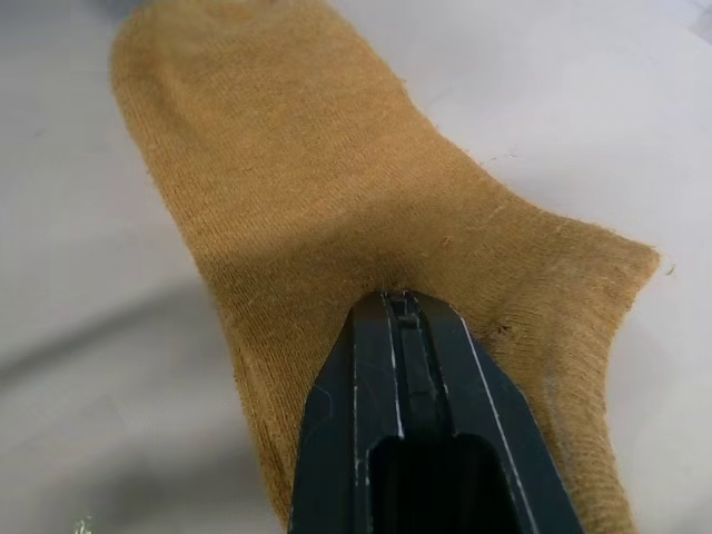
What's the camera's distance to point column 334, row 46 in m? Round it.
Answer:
around 0.13 meters
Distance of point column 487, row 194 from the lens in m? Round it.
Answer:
around 0.11 meters
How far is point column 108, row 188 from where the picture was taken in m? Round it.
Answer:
around 0.11 meters
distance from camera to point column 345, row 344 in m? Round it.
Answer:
around 0.07 meters
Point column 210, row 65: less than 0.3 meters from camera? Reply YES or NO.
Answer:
YES
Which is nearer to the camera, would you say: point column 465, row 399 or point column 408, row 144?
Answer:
point column 465, row 399
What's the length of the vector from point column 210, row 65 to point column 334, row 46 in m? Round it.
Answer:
around 0.04 meters
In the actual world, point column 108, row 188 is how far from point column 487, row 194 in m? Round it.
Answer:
around 0.10 meters
